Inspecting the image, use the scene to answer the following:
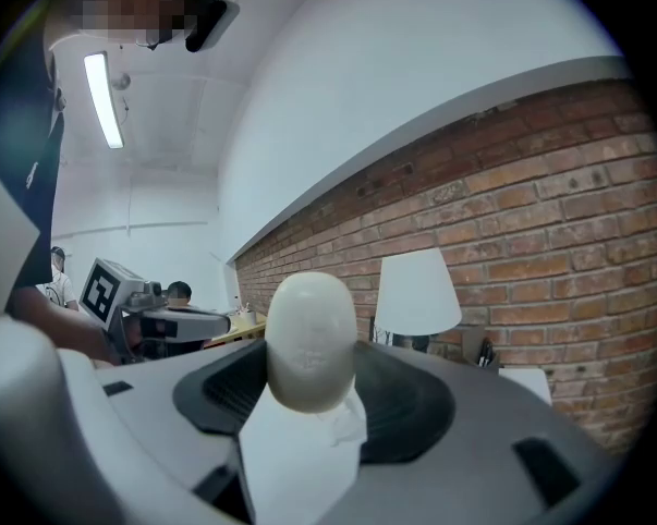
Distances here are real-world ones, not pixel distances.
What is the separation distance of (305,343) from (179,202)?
9.550ft

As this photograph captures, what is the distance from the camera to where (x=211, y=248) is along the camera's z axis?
6.813 feet

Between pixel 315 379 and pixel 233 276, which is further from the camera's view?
pixel 233 276

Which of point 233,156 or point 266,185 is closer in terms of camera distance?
point 266,185

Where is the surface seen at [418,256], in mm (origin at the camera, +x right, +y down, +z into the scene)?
(193, -13, 330)

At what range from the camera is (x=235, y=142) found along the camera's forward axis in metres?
1.336

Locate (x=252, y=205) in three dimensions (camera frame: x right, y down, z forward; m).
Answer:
(-0.545, -0.415, 1.078)

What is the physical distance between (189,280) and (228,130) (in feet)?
6.759

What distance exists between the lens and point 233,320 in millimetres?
1361

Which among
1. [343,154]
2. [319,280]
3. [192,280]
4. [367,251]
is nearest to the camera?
[319,280]

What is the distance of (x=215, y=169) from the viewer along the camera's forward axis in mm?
2170

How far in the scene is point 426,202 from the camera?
0.447 meters

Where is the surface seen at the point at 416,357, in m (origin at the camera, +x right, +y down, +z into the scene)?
(0.040, 0.043, 0.064)

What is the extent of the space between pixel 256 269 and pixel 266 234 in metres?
0.523

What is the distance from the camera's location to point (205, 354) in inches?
2.33

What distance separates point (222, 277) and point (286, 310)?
253.9 cm

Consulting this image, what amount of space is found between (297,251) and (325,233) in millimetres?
260

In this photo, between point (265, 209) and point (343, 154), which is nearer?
point (343, 154)

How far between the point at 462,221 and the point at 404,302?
0.950 ft

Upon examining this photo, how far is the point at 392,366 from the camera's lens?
0.064m

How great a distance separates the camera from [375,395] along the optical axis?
2.78 inches

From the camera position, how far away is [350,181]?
638 mm

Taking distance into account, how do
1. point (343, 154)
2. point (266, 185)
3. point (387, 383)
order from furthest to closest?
point (266, 185) > point (343, 154) > point (387, 383)
